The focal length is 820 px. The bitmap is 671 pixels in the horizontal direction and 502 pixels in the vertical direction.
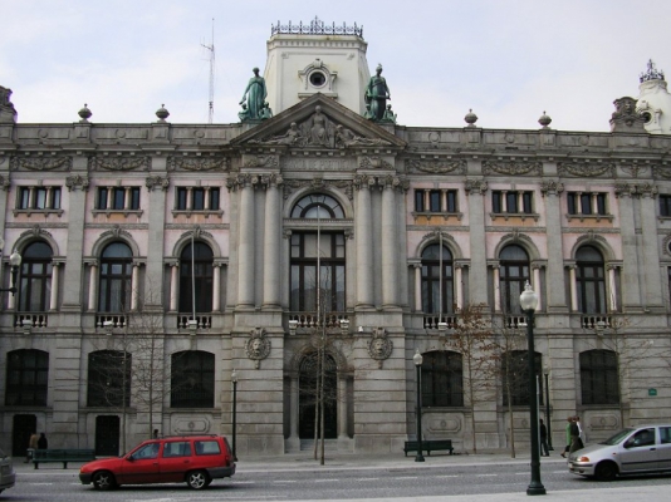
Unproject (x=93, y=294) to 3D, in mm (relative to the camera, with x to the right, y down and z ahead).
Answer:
(-13341, 2390, 45058)

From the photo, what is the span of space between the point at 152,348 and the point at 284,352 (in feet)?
23.9

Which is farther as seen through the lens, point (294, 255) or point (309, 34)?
point (309, 34)

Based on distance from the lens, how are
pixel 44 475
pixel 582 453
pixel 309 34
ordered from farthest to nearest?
pixel 309 34, pixel 44 475, pixel 582 453

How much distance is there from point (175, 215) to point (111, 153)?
5090mm

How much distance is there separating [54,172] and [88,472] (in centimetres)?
2468

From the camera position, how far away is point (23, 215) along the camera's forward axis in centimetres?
4577

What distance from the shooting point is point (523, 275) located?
47.7 meters

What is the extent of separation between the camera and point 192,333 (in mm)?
44758

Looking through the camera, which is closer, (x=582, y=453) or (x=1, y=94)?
(x=582, y=453)

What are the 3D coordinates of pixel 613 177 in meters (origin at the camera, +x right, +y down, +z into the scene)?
(16.48, -4.35, 48.72)

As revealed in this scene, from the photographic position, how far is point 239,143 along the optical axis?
150 feet

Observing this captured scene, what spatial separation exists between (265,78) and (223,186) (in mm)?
13766

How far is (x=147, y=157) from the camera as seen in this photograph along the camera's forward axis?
46591 mm

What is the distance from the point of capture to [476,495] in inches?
868

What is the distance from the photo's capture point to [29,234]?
45513 mm

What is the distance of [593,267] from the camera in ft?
159

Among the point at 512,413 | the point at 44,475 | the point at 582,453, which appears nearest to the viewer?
the point at 582,453

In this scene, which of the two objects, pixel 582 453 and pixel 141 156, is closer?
pixel 582 453

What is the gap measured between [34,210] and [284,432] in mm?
18640

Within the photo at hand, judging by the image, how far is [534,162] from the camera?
48.3 meters

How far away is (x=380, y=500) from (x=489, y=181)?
2973 centimetres

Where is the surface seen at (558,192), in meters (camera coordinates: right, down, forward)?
(13.07, -3.42, 48.15)
